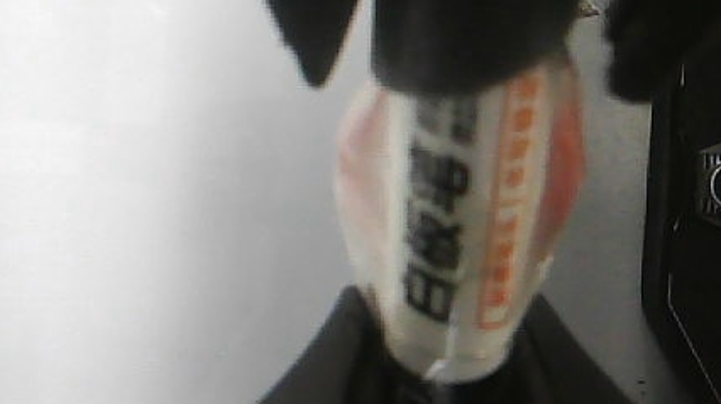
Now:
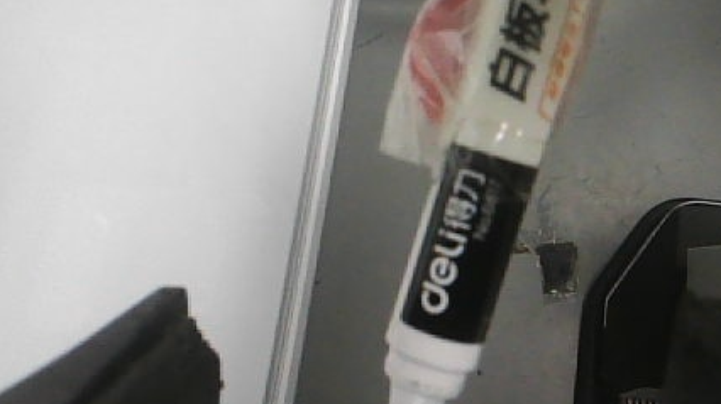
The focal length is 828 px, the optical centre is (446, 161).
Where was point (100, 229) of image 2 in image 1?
[164, 4]
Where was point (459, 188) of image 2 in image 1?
moved
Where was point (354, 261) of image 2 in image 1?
hidden
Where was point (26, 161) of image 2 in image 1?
out of view
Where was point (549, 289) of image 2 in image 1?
hidden
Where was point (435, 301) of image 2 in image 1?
moved
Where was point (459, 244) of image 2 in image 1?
moved
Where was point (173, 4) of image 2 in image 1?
out of view
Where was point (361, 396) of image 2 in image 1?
hidden
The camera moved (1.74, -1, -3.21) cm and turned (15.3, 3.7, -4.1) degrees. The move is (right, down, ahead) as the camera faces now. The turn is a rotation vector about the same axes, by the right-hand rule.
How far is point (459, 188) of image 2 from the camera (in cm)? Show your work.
Same point in image 1: it moved, so can't triangulate
Depth by eye: about 12.1 cm
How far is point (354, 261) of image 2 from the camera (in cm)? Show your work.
Same point in image 1: hidden, so can't triangulate
Depth by eye: about 109.7 cm
